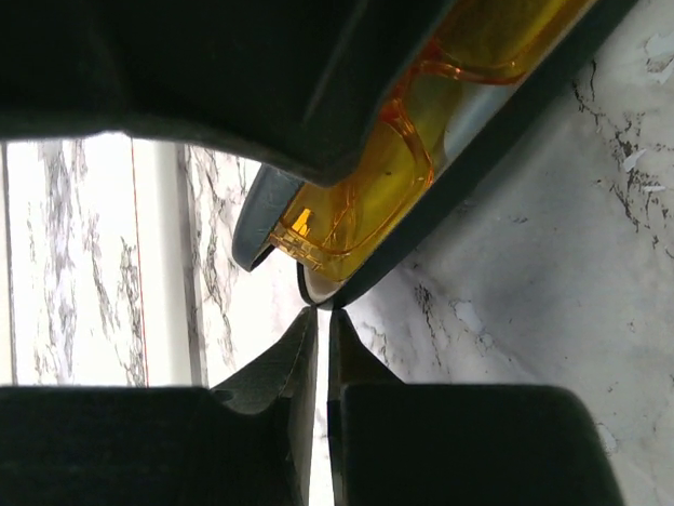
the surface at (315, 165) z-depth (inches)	3.2
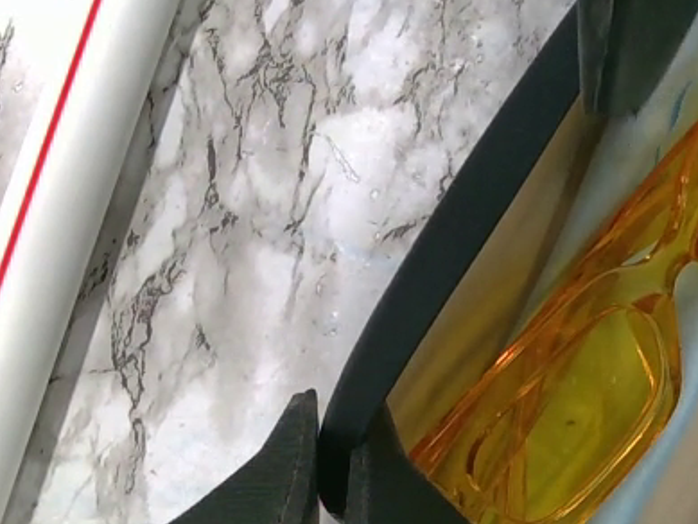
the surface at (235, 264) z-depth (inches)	8.0
